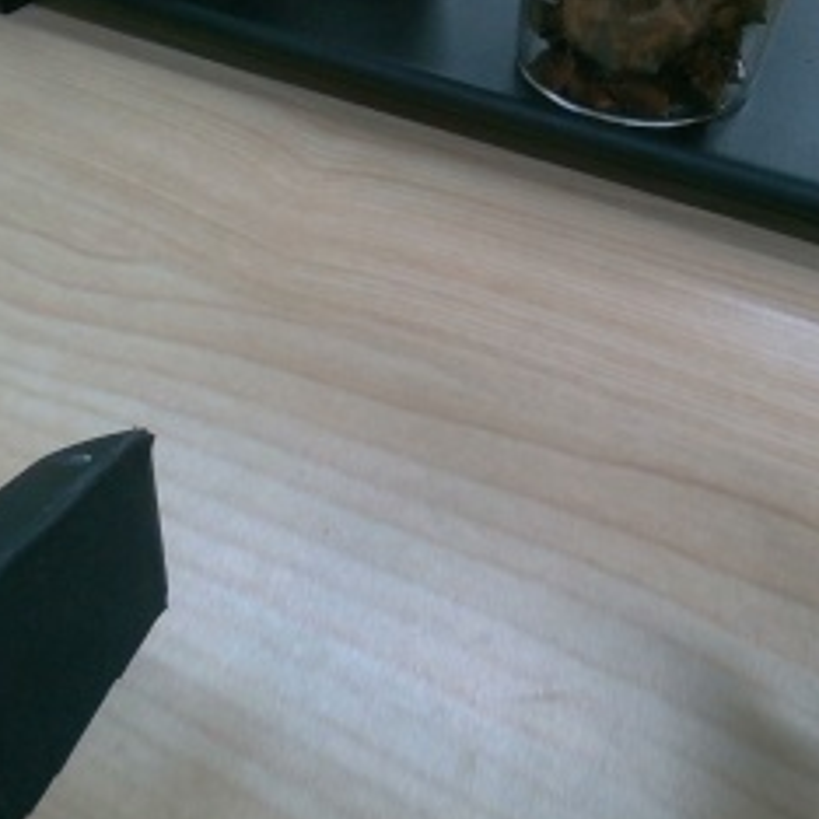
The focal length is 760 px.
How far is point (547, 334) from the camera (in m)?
0.155
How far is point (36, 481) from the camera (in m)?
0.074
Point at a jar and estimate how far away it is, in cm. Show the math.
Position in the image: (638, 54)
Edge pixels: (519, 57), (757, 57)
Apparent span = 757 - 519 = 238 px
Real span ~ 5.8 cm
Depth = focal length * real span / apparent span = 760 * 5.8 / 238 = 18.5 cm
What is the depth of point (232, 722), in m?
0.107
